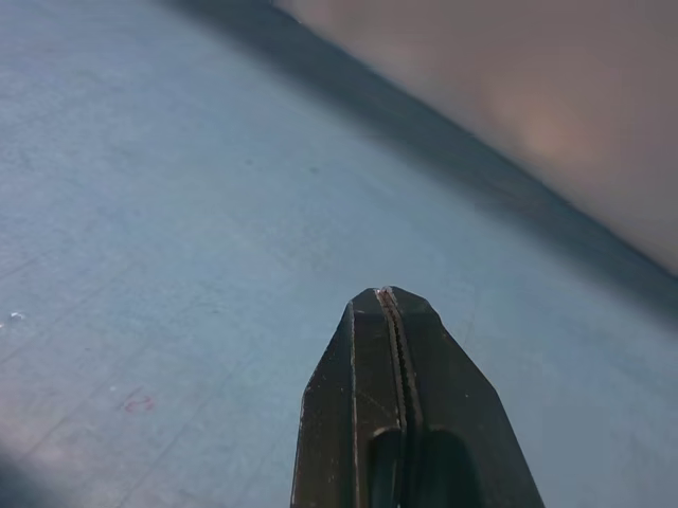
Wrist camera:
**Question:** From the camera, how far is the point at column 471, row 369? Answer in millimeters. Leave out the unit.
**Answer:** 70

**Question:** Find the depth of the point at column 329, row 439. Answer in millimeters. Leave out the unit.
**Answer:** 60

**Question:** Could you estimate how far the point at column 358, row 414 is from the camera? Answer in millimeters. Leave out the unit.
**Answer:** 62

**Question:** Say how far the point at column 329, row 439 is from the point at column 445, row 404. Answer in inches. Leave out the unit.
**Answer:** 0.7

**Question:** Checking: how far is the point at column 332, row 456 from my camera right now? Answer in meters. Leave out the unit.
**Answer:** 0.058

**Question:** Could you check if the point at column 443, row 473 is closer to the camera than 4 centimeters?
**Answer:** no

